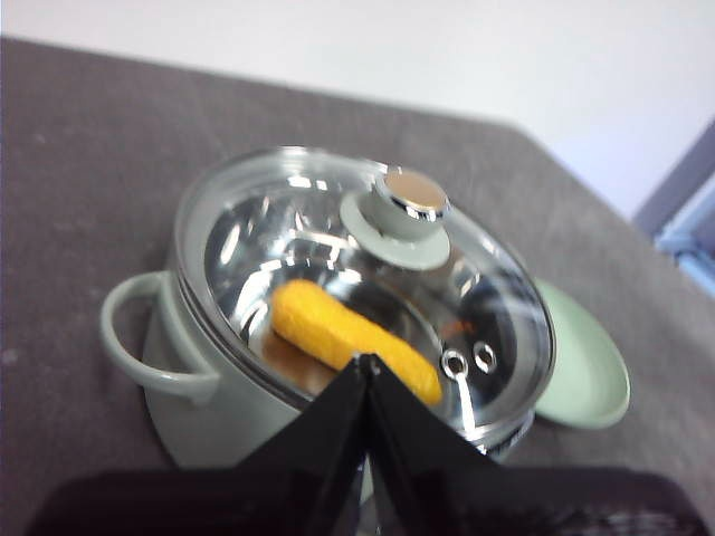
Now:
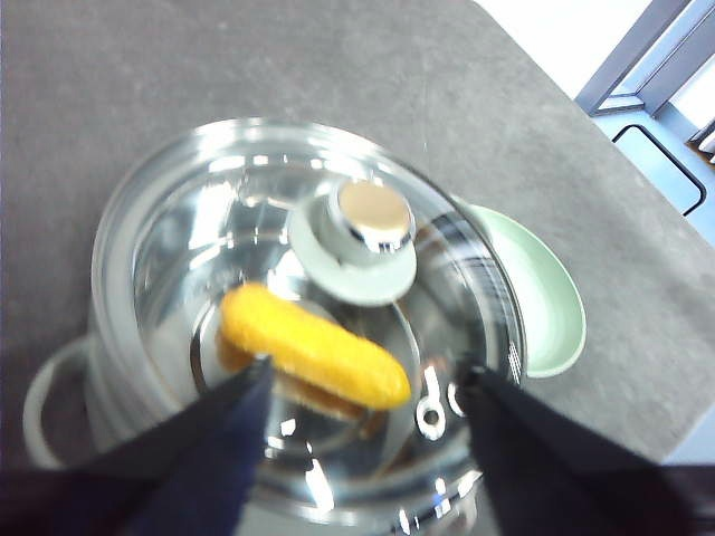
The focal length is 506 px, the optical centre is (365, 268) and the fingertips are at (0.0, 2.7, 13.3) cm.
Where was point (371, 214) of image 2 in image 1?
[412, 194]
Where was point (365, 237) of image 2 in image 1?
[407, 205]
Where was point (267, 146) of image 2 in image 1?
[327, 173]
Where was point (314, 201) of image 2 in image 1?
[364, 195]
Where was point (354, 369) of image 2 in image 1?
[388, 359]
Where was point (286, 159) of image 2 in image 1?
[341, 188]
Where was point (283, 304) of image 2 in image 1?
[327, 298]
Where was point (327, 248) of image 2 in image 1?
[373, 223]
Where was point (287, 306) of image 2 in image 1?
[331, 301]
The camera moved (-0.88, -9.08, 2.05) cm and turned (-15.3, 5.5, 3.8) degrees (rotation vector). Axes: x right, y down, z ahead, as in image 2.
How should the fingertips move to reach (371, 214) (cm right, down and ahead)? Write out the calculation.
Same point in image 1: (412, 194)
Lens distortion: small
Corrected for the turn = (412, 194) rotated by (15.3, -5.5, -3.8) degrees = (355, 46)
Parallax in y = 46 − 214 = -168 px
Pixels from centre = 46 − 268 = -222 px
Depth = (focal length × move down − pixels from centre × move ahead) / parallax = (506 × (-9.08) − (-222) × 2.05) / (-168) = (-4594.48 − (-455.1)) / (-168) = -4139.38 / (-168) = 24.6 cm
Right of the camera = (x − centre x) × depth / focal length = (371 − 365) × 24.6 / 506 = 0.3 cm
Down from the camera = (y − centre y) × depth / focal length = (214 − 268) × 24.6 / 506 = -2.6 cm
Offset = (right, down, depth) − fingertips = (0.3, -2.6, 24.6) − (0.0, 2.7, 13.3) = (0.3, -5.3, 11.3) cm
If I closed now, would that point be between the fingertips? no
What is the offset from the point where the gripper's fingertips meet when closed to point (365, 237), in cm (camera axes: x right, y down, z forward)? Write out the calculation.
Same point in image 1: (407, 205)
Lens distortion: small
Corrected for the turn = (407, 205) rotated by (15.3, -5.5, -3.8) degrees = (350, 59)
Parallax in y = 59 − 237 = -178 px
Pixels from centre = 59 − 268 = -209 px
Depth = (focal length × move down − pixels from centre × move ahead) / parallax = (506 × (-9.08) − (-209) × 2.05) / (-178) = (-4594.48 − (-428.45)) / (-178) = -4166.03 / (-178) = 23.4 cm
Right of the camera = (x − centre x) × depth / focal length = (365 − 365) × 23.4 / 506 = 0.0 cm
Down from the camera = (y − centre y) × depth / focal length = (237 − 268) × 23.4 / 506 = -1.4 cm
Offset = (right, down, depth) − fingertips = (0.0, -1.4, 23.4) − (0.0, 2.7, 13.3) = (0.0, -4.1, 10.1) cm
If I closed now, would that point be between the fingertips? no
